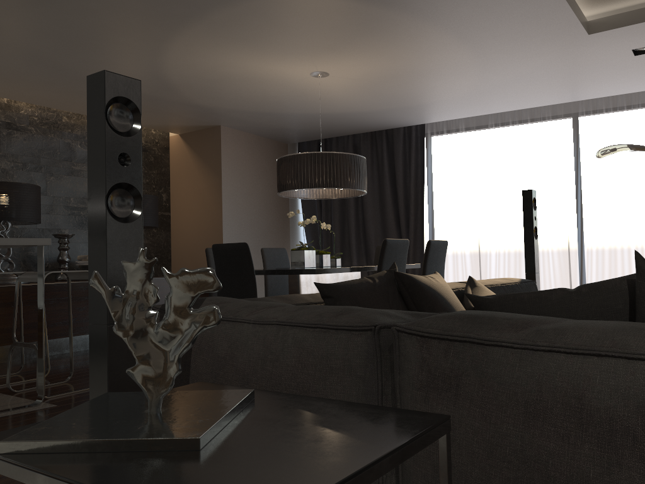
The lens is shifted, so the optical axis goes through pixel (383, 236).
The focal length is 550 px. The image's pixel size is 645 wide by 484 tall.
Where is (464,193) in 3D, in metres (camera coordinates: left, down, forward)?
(-1.06, -0.56, 7.21)

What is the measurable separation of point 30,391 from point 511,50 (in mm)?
4363

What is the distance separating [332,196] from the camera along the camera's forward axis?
17.1 ft

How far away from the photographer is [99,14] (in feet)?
12.1

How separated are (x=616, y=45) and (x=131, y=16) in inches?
145

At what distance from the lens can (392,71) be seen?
16.4ft

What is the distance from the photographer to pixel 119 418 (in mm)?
873

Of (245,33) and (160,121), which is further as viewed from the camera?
(160,121)

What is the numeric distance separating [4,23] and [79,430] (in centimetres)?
406

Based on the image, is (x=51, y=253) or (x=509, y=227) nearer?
(x=51, y=253)

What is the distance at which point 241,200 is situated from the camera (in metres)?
7.02

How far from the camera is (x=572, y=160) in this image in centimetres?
660

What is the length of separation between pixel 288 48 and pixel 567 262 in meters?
4.10

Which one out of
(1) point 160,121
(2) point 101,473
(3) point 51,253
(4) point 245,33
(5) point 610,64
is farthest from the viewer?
(1) point 160,121

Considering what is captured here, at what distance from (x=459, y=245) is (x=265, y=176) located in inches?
108

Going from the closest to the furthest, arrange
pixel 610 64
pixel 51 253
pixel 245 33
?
1. pixel 245 33
2. pixel 610 64
3. pixel 51 253

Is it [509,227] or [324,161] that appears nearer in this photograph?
[324,161]

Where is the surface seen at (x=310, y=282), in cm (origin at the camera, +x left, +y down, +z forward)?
(62, 39, 465)

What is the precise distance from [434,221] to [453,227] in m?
0.28

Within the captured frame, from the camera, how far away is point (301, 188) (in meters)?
4.60

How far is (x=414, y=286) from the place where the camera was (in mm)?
2303

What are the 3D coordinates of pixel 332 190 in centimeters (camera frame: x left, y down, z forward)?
(44, -40, 479)

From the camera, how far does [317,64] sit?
187 inches
